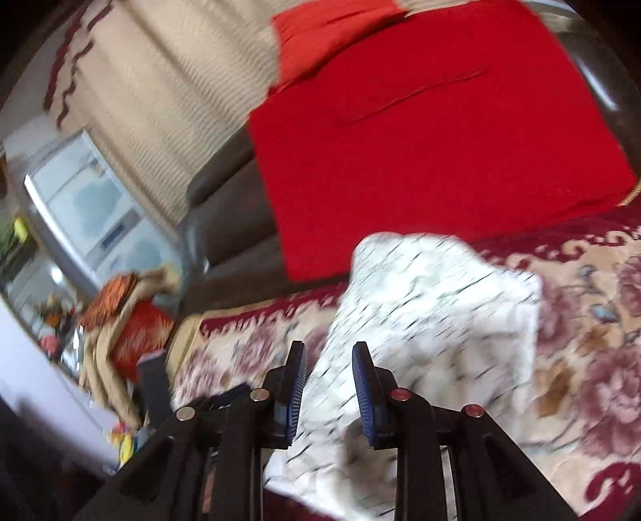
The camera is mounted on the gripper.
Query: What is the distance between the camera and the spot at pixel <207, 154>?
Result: The depth is 81.3 centimetres.
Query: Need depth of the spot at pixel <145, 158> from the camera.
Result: Approximately 83.8 centimetres.
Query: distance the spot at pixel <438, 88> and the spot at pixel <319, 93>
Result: Best guess: 28.5 centimetres.
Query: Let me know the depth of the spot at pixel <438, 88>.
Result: The camera is 34.1 centimetres from the spot at pixel <438, 88>.
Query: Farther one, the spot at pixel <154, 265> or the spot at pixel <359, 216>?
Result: Probably the spot at pixel <154, 265>.
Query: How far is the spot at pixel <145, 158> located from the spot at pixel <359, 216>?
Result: About 108.4 centimetres.
